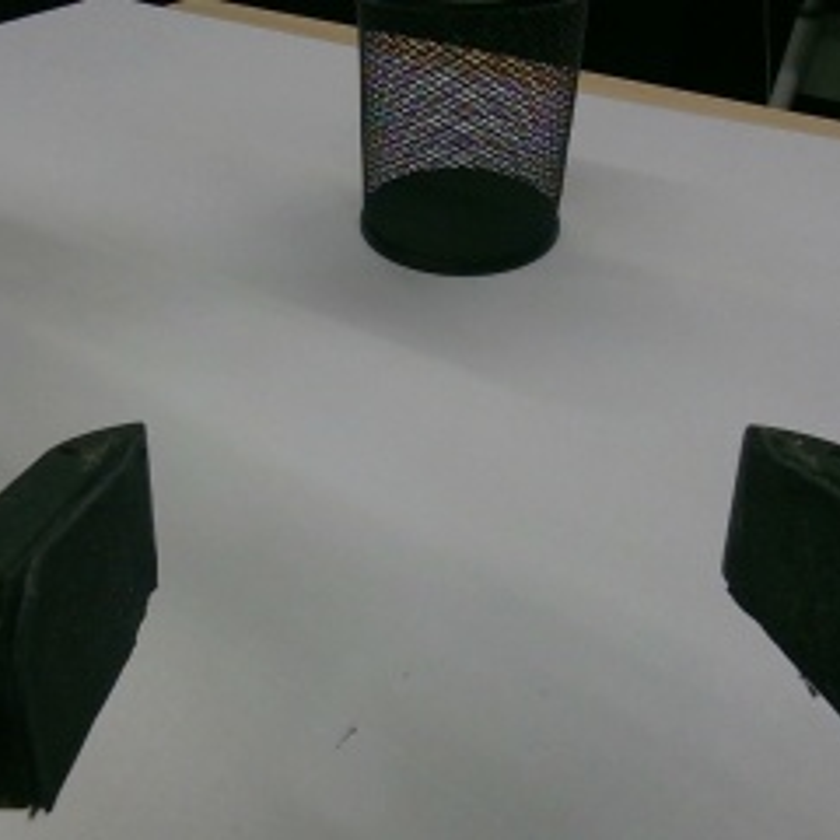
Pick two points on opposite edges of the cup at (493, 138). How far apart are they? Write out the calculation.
Physical span: about 7.5 cm
Edge pixels: (362, 138), (568, 138)
Span in pixels = 568 - 362 = 206 px
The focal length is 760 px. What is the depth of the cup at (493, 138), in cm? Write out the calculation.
Depth = focal length * physical span / span in pixels = 760 * 7.5 / 206 = 27.7 cm
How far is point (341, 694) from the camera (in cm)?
17.0
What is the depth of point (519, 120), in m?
0.256
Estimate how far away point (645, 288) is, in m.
0.285
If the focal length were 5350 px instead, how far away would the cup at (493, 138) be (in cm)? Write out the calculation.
Depth = focal length * physical span / span in pixels = 5350 * 7.5 / 206 = 194.8 cm
